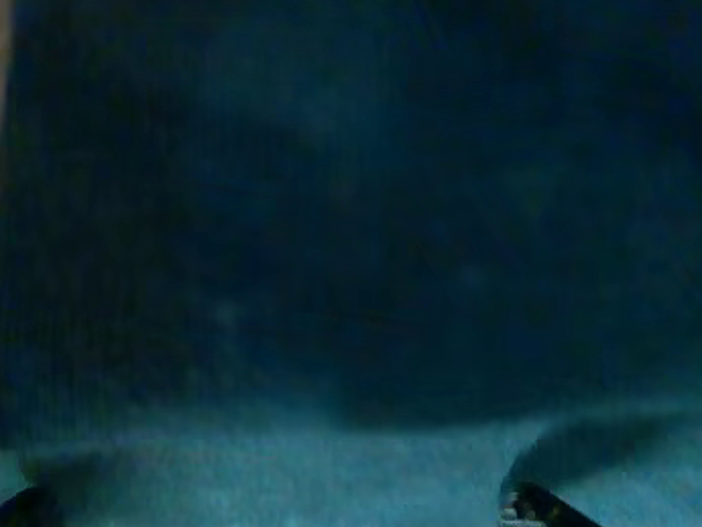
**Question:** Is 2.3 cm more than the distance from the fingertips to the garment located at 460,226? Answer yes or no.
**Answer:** no

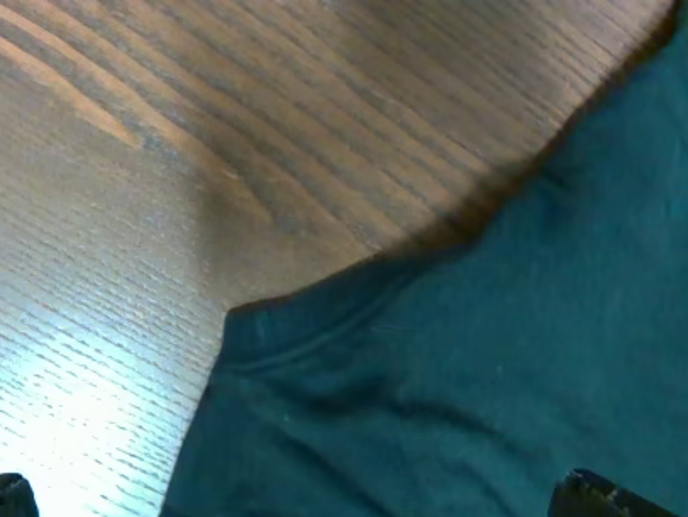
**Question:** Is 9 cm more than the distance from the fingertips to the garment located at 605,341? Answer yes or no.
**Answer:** no

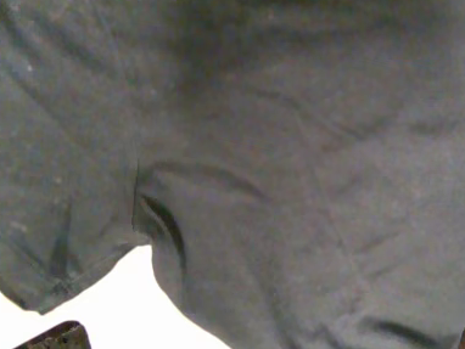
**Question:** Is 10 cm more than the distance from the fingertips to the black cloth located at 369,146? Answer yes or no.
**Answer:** no

